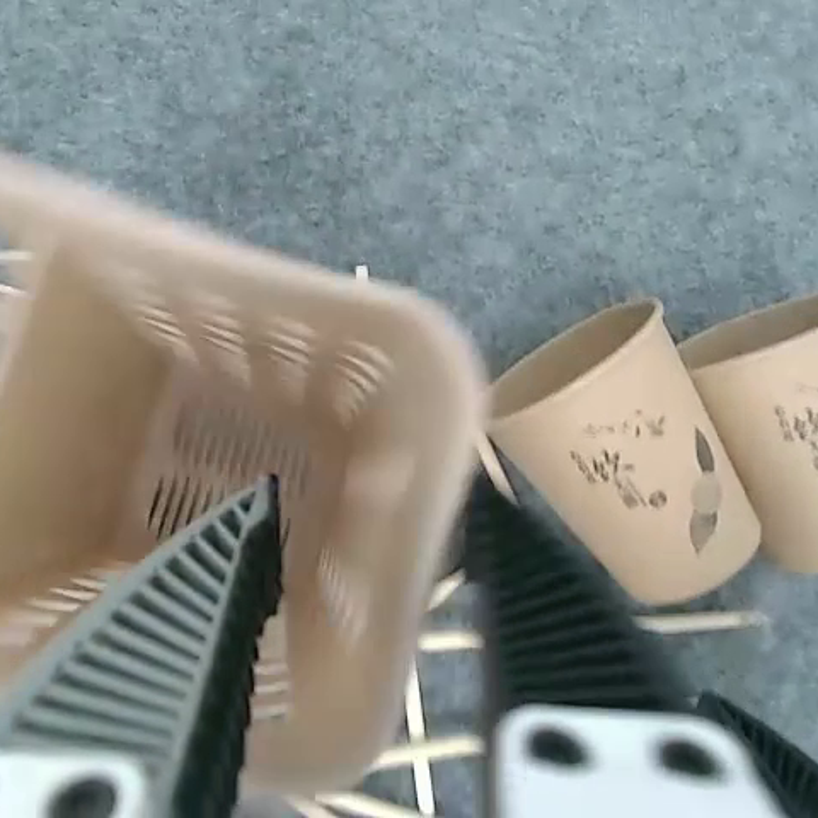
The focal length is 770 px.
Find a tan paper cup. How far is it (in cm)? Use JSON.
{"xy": [599, 416], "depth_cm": 22.6}
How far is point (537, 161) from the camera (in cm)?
31.9
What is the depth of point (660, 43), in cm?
34.4
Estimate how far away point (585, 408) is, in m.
0.226
